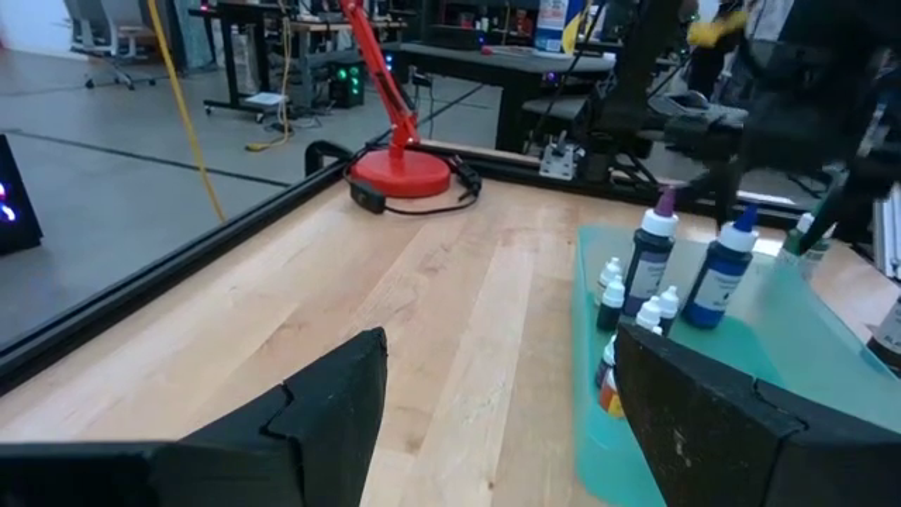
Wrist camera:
The gap from the gripper tips to the white cap at (668, 303) is around 11.8 inches.
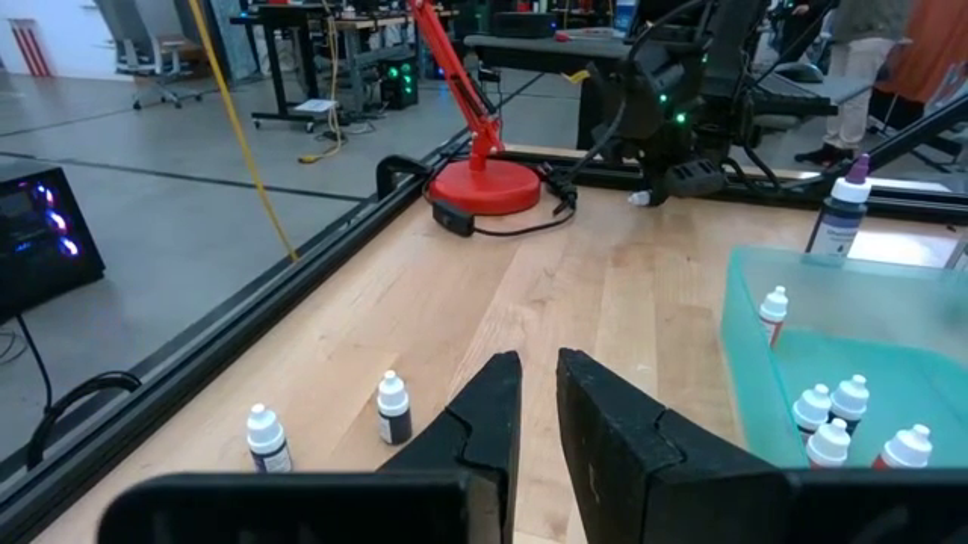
The gap from the gripper tips to the small bottle at (905, 452) is around 10.0 inches.
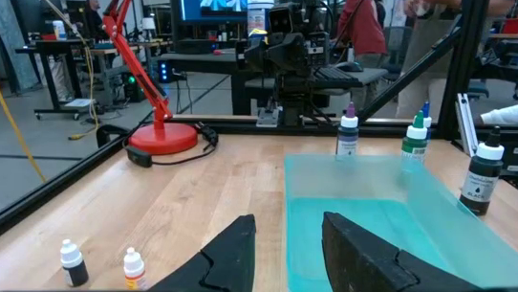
The gap from the gripper tips to the white cap at (133, 260) is around 8.6 inches.
